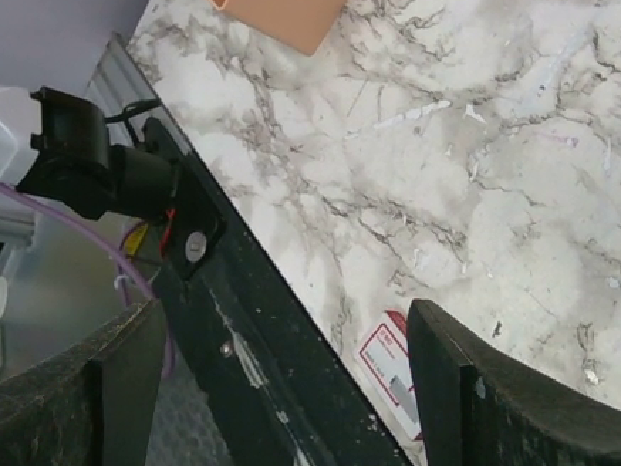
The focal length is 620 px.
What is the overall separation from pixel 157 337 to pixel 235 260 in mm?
372

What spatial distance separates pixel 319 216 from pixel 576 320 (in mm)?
200

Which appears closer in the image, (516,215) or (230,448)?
(516,215)

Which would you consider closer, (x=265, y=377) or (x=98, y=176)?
(x=265, y=377)

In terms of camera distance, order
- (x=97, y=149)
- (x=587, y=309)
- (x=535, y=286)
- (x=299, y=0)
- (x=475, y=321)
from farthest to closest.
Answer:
(x=97, y=149) > (x=299, y=0) > (x=475, y=321) > (x=535, y=286) > (x=587, y=309)

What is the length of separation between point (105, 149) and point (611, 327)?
0.401 metres

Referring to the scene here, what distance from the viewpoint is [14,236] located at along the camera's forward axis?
33.44 inches

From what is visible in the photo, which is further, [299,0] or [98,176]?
[98,176]

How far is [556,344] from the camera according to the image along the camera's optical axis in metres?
0.308

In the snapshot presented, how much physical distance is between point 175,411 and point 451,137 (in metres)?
0.331

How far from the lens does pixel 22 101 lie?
469 millimetres

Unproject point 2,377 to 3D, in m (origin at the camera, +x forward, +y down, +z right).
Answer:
(0.835, 0.196, -0.420)

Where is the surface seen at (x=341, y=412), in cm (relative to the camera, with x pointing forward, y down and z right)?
(39.9, 11.6, 2.0)

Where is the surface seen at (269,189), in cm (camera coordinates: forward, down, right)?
(49.5, -3.5, -3.3)

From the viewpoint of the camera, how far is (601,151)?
1.013 ft

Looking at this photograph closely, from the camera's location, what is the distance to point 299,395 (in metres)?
0.430

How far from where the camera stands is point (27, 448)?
0.251 ft

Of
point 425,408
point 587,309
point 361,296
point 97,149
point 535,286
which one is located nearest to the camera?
point 425,408

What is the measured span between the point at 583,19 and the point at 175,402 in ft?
1.390

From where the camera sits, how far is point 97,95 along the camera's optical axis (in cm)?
77.9

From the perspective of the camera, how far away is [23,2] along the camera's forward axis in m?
0.707

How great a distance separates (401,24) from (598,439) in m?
0.396

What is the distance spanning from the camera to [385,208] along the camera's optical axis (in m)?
0.404
